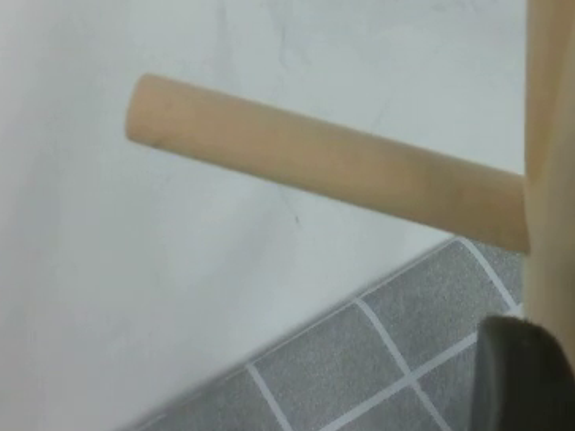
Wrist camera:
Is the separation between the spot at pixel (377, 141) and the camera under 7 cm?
No
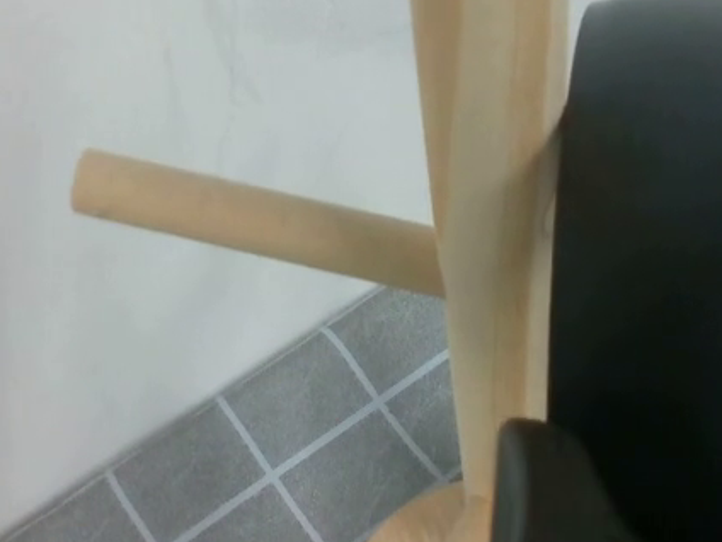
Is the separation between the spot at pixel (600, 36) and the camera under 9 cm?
No
